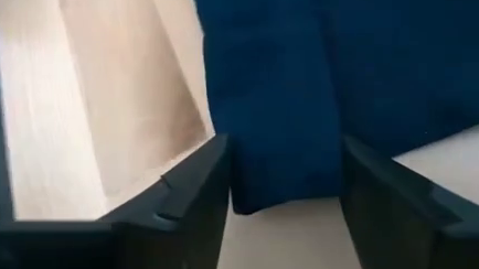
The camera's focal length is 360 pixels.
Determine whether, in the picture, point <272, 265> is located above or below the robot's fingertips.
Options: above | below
below
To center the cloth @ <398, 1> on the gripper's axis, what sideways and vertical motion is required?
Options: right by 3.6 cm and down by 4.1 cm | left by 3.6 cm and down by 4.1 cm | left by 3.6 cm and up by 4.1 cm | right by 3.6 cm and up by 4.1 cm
right by 3.6 cm and up by 4.1 cm
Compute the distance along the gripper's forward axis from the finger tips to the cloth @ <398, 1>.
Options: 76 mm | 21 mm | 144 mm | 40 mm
21 mm
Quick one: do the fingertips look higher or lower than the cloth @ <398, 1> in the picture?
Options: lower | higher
lower
